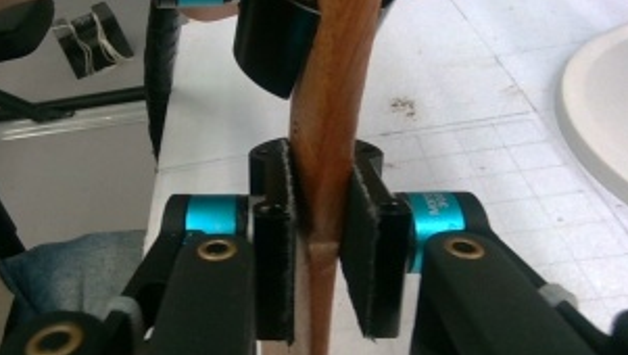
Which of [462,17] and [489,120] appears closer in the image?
[489,120]

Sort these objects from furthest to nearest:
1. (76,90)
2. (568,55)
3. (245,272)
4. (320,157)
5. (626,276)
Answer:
(76,90)
(568,55)
(626,276)
(320,157)
(245,272)

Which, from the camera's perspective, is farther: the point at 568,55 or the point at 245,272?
the point at 568,55

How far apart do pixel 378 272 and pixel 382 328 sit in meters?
0.013

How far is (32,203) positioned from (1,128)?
0.429 m

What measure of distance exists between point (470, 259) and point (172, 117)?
292mm

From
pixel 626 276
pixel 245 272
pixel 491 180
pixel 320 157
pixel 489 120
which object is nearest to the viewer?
pixel 245 272

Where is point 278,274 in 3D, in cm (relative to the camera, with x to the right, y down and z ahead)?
(-0.7, 1.7, 8.2)

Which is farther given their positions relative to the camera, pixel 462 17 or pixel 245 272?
pixel 462 17

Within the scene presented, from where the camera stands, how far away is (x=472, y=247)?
0.245ft

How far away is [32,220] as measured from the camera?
1110 mm

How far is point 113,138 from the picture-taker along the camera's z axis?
4.244 feet

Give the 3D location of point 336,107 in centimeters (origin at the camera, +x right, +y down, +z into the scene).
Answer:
(0.4, -1.3, 8.7)

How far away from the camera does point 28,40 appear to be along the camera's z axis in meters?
0.304

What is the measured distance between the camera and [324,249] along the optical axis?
0.098 m

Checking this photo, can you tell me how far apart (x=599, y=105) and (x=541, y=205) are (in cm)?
8.1

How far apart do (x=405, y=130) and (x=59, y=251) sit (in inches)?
10.22

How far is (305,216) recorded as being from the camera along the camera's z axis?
99 mm

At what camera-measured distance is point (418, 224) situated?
0.085 meters

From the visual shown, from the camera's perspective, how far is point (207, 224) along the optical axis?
8.5 centimetres

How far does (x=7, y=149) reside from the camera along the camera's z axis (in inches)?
51.71

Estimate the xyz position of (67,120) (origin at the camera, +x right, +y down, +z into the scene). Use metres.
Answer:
(-0.794, -0.184, 1.373)

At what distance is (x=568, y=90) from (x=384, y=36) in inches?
5.55
